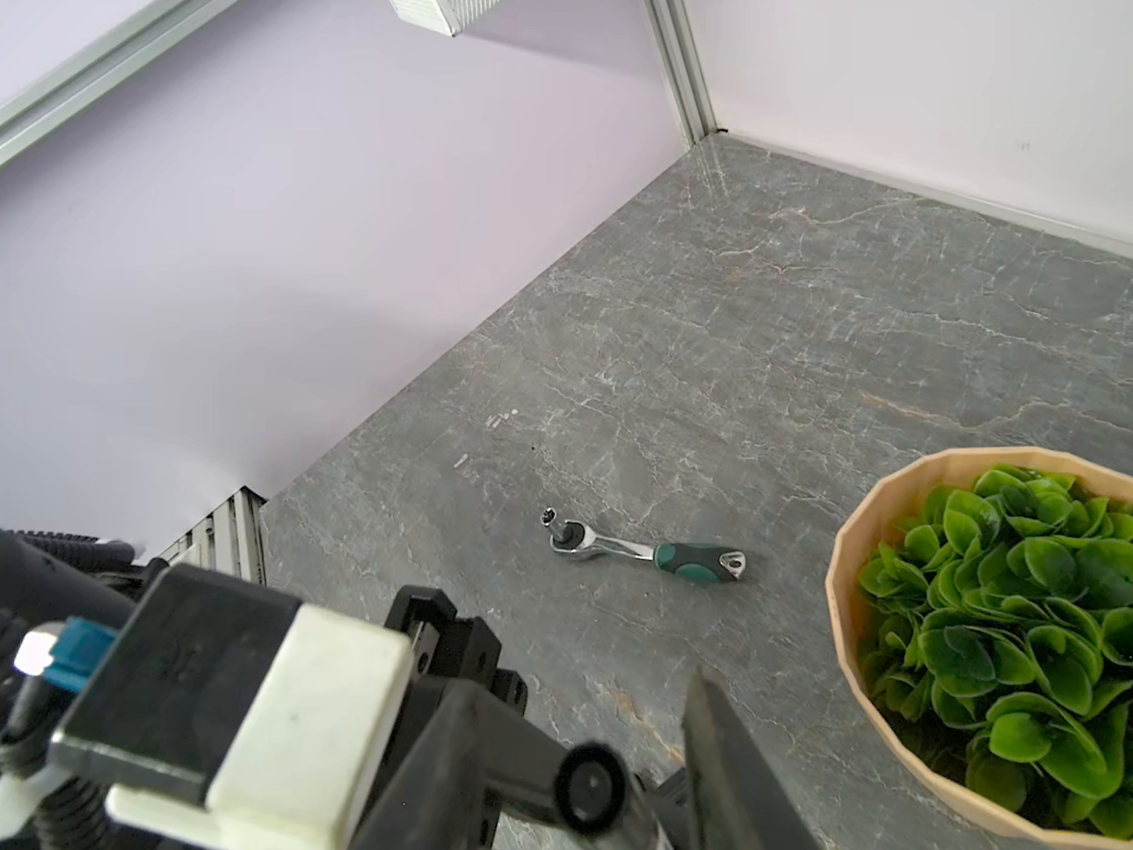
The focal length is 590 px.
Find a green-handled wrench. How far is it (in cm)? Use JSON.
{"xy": [705, 564], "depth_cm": 39.5}
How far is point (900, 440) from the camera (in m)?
0.410
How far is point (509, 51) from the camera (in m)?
0.641
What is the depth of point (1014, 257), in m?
0.460
